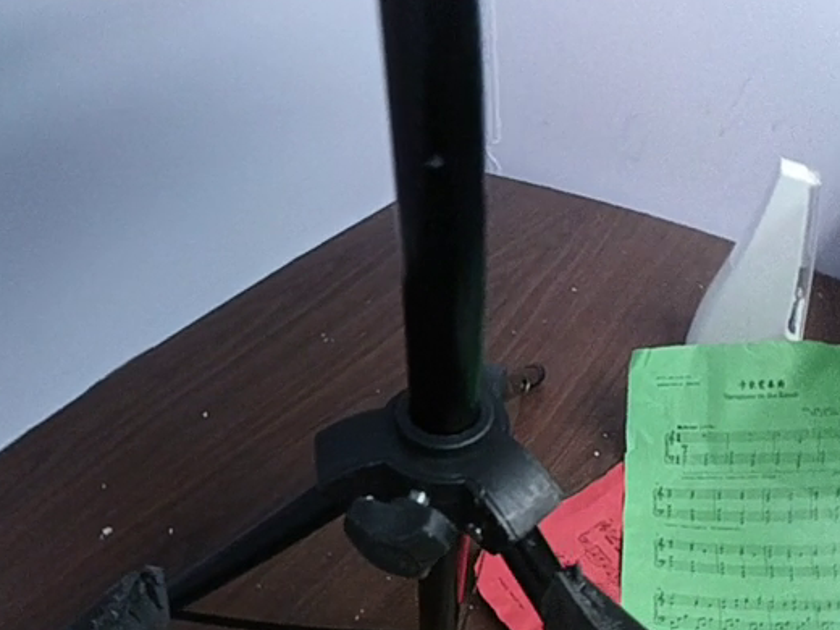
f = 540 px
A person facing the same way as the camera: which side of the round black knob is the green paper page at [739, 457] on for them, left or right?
right
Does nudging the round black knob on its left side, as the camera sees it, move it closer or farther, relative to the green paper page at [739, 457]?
closer
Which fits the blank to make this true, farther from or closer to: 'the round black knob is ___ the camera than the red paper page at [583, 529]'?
closer to
